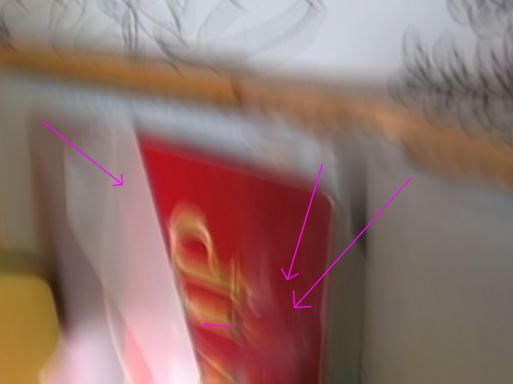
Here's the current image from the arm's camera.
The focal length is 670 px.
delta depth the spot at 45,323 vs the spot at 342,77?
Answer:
0.028 m.
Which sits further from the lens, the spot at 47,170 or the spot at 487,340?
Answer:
The spot at 47,170.
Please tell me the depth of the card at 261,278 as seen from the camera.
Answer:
0.088 m.
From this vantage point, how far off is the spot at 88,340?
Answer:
0.115 m.
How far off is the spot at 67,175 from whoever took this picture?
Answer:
0.107 m.
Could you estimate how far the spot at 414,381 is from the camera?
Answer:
0.078 m.
